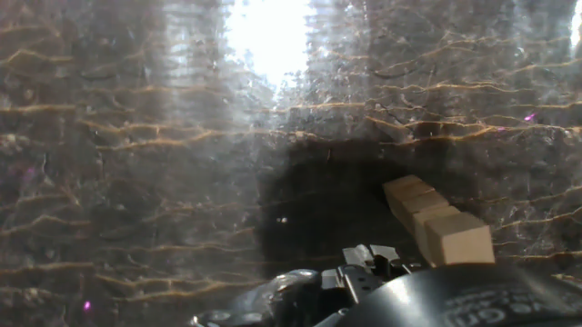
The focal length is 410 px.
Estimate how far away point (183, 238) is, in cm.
39.0
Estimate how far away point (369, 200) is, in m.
0.390
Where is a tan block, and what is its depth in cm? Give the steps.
Location: (457, 232)
Edges: (428, 244), (490, 235)
Size in the image = sqrt((490 - 428)^2 + (244 - 235)^2) = 63 px
Real size ≈ 4.0 cm
Distance = focal length * real size / size in the image = 410 * 4.0 / 63 = 26.0 cm
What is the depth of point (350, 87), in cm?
36.9
